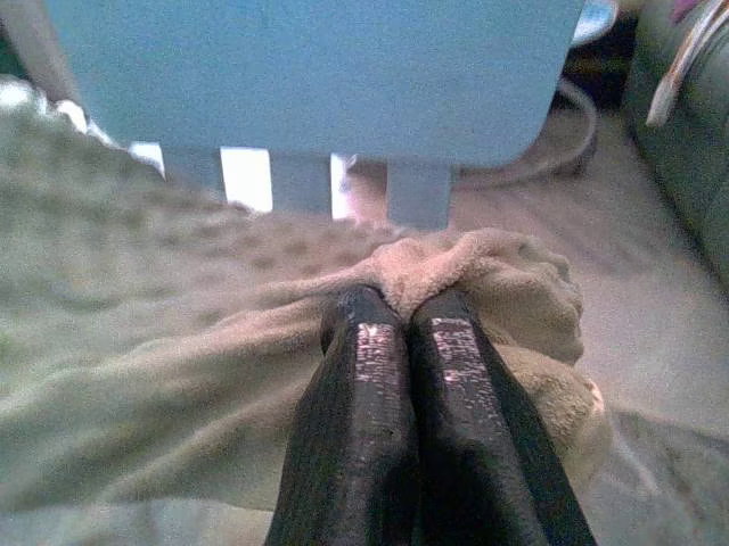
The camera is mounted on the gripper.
Input: Tell me whether the spot at pixel x=669, y=526 is closer to the camera than the spot at pixel x=179, y=47.
[A] No
[B] Yes
Output: [A]
Input: I want the one farther from the camera, the spot at pixel x=671, y=165 or the spot at pixel x=254, y=429.
[A] the spot at pixel x=671, y=165
[B] the spot at pixel x=254, y=429
Output: [A]
Input: Which one is farther, camera-wise: the spot at pixel x=132, y=125 or the spot at pixel x=359, y=354?
[A] the spot at pixel x=132, y=125
[B] the spot at pixel x=359, y=354
Output: [A]
Input: distance the spot at pixel x=201, y=68 and the spot at pixel x=132, y=125
[A] 7.7 cm
[B] 1.8 cm
[C] 3.0 cm
[D] 4.8 cm
Output: [A]
Input: How far from the camera would you say the spot at pixel x=201, y=68 is?
[A] 54.7 cm
[B] 32.2 cm
[C] 18.9 cm
Output: [B]
Input: need distance the spot at pixel x=179, y=47 to the spot at pixel x=671, y=165
[A] 102.2 cm
[B] 189.4 cm
Output: [A]
